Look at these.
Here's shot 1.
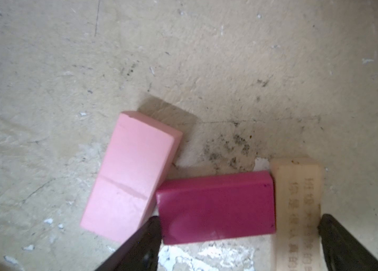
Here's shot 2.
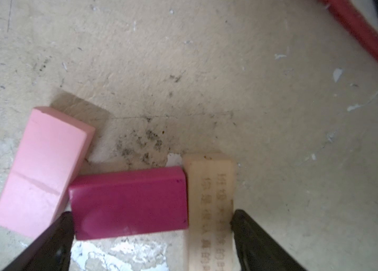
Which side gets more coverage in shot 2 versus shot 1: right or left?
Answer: Right.
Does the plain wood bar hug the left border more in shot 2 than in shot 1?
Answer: Yes.
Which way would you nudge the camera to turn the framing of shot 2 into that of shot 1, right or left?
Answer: Left.
